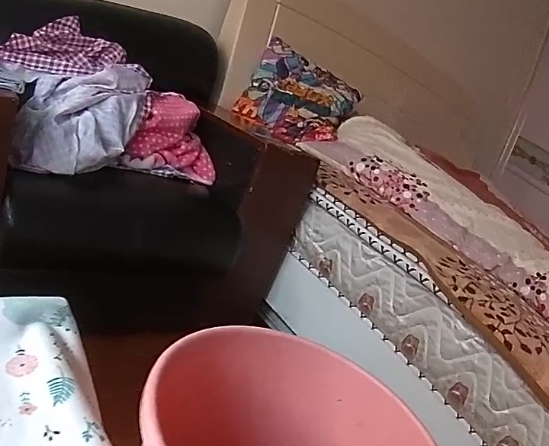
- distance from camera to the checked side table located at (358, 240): No checked side table in this image
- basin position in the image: (287, 416)
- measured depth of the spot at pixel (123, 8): 53.2 in
